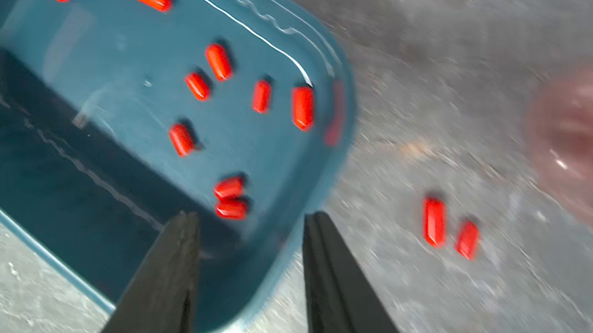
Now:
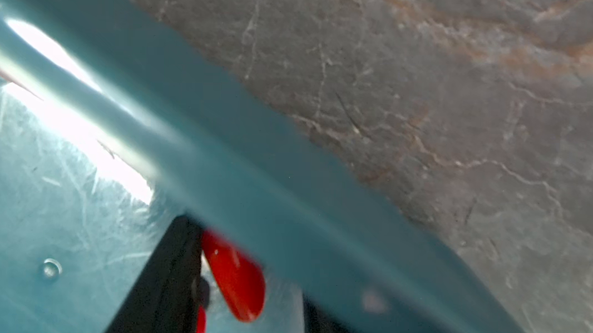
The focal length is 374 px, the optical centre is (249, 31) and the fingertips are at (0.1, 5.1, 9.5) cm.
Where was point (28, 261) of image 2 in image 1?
[139, 80]
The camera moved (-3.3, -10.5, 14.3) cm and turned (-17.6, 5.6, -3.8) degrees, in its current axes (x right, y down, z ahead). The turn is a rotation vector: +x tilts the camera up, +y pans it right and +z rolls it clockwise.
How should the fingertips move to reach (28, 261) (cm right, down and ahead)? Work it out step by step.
In image 1: (139, 80)
Lens distortion: small
Corrected for the turn = (139, 80) rotated by (17.6, -5.6, 3.8) degrees = (97, -45)
Parallax in y = -45 - 261 = -306 px
Pixels from centre = -45 - 31 = -76 px
Depth = (focal length * move down - pixels from centre * move ahead) / parallax = (374 * (-10.5) - (-76) * 14.3) / (-306) = (-3927 - (-1086.8)) / (-306) = -2840.2 / (-306) = 9.3 cm
Right of the camera ≈ -5.5 cm
Down from the camera ≈ 5.3 cm
From the fingertips = (right, down, depth) - fingertips = (-5.5, 5.3, 9.3) - (0.1, 5.1, 9.5) = (-5.6, 0.2, -0.2) cm
Between the fingers? no
